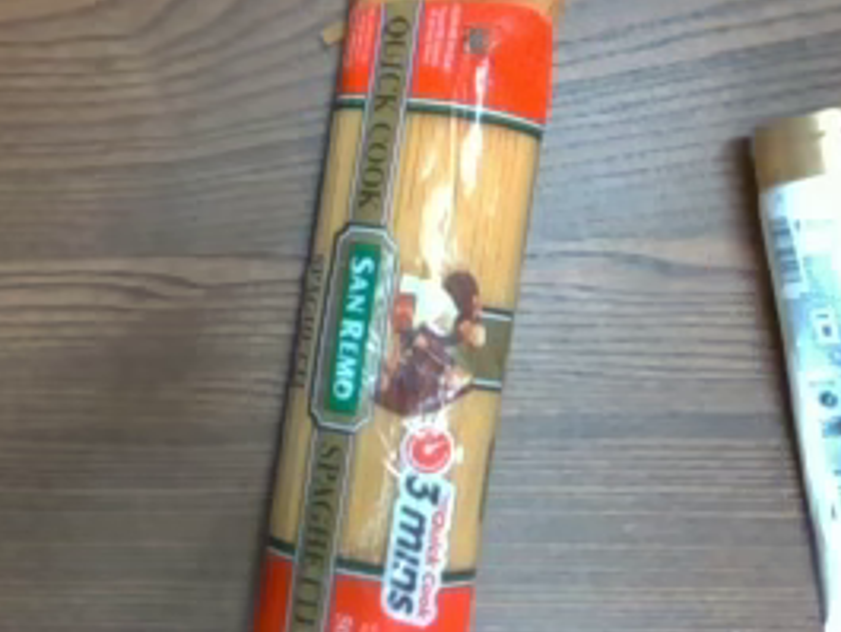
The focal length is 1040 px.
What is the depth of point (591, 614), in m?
0.423
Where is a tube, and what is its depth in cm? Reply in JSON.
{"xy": [823, 173], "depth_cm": 39.0}
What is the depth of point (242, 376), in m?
0.439
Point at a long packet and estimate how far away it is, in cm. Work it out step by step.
Location: (372, 547)
Opposite edges: (300, 325), (507, 356)
Size in pixels = sqrt((507 - 300)**2 + (356 - 325)**2) = 209 px
True size ~ 8.3 cm
Distance from the camera = focal length * true size / size in pixels = 1040 * 8.3 / 209 = 41.3 cm
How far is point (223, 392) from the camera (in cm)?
43.9
